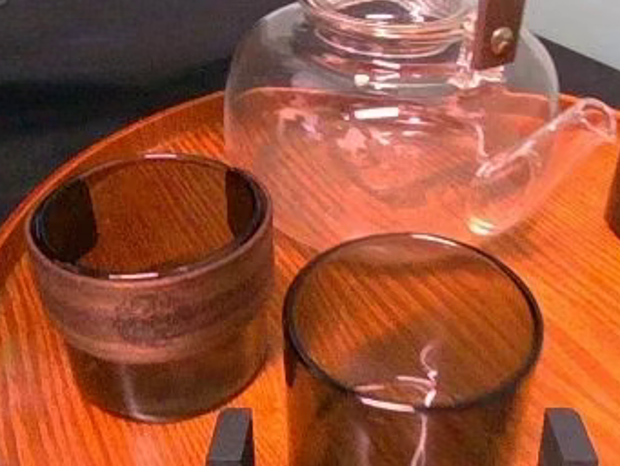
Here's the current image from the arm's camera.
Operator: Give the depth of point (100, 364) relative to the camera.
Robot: 0.213 metres
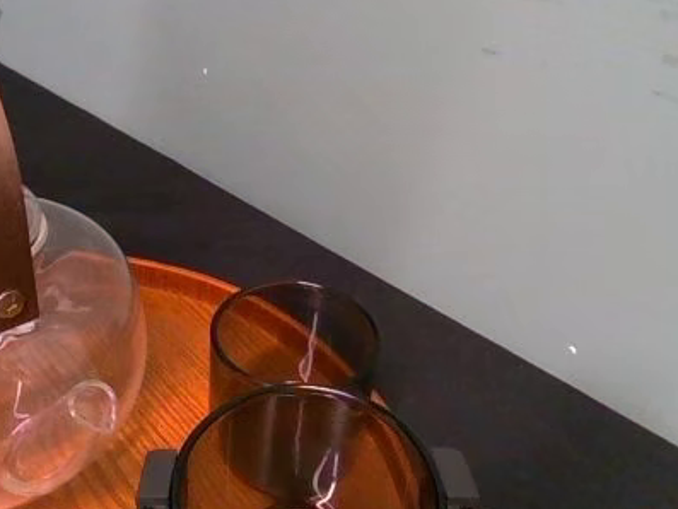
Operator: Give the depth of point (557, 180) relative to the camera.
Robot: 0.337 metres
